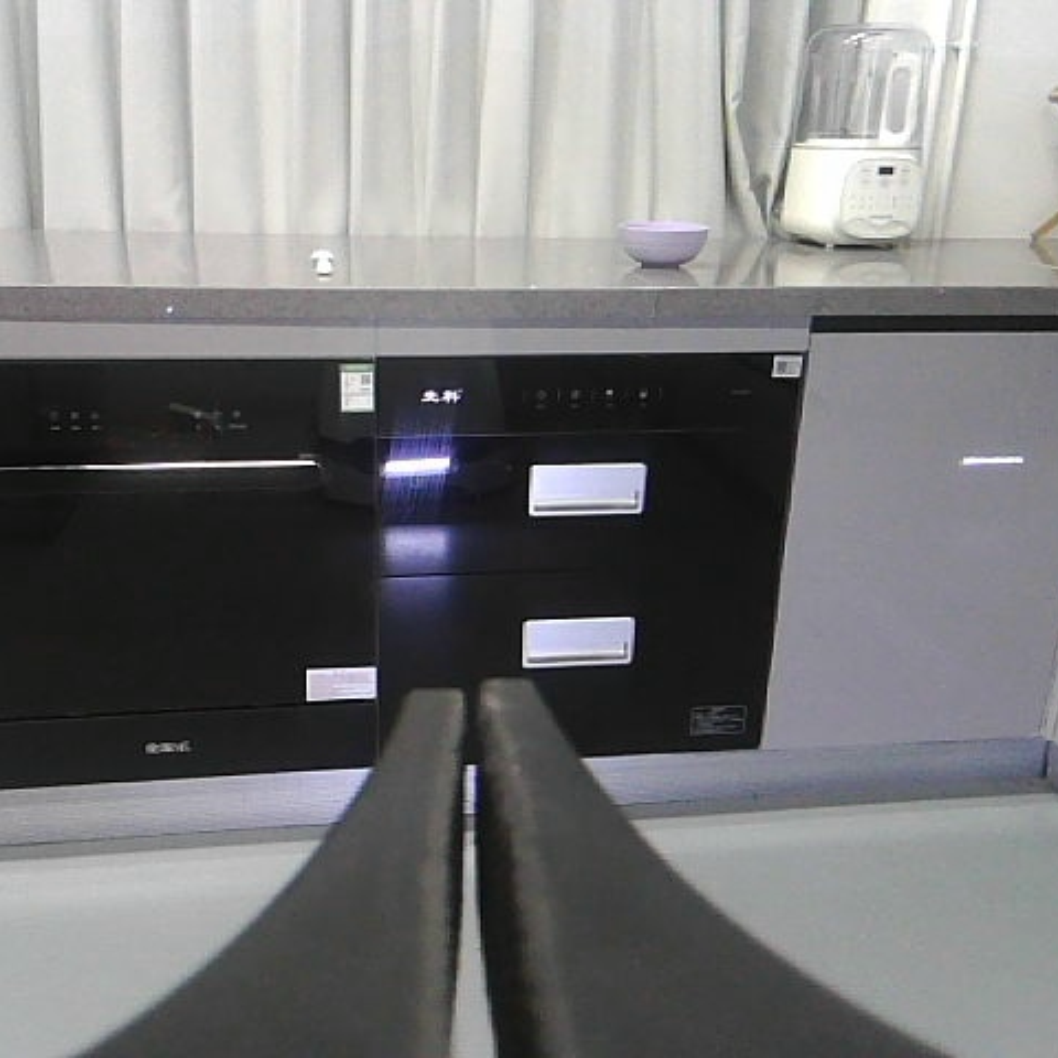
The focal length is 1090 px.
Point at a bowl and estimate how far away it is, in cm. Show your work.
Pixel: (660, 243)
Endpoints: (622, 243), (704, 243)
Span in pixels = 704 − 622 = 82 px
Real span ≈ 11.5 cm
Depth = focal length × real span / span in pixels = 1090 × 11.5 / 82 = 152.9 cm
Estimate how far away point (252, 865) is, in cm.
160.0
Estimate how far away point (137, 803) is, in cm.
159.4
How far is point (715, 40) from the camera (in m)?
1.92
